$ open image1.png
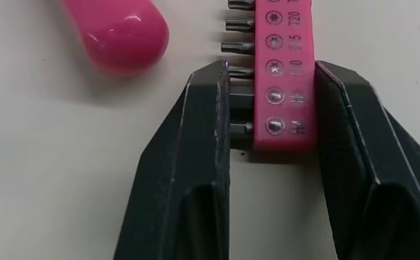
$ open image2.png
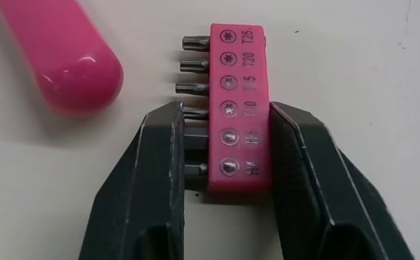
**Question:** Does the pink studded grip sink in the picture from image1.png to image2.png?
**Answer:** yes

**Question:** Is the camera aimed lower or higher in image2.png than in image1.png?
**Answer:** higher

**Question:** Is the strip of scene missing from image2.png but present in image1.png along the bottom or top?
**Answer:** bottom

